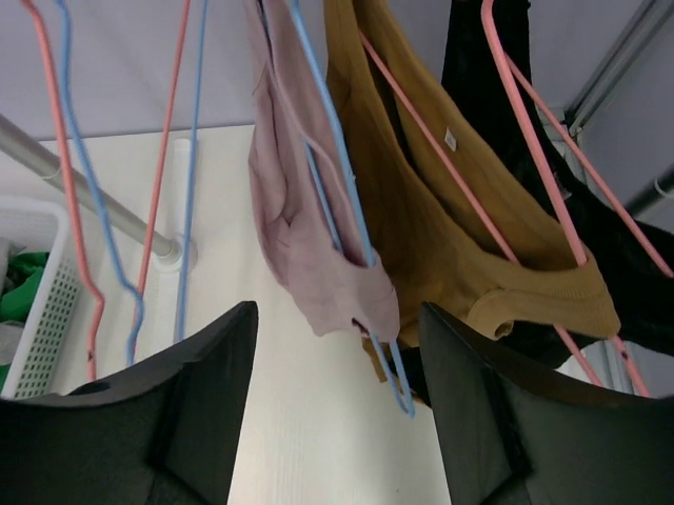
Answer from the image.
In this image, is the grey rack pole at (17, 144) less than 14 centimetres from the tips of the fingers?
No.
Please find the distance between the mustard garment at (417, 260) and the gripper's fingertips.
roughly 312 millimetres
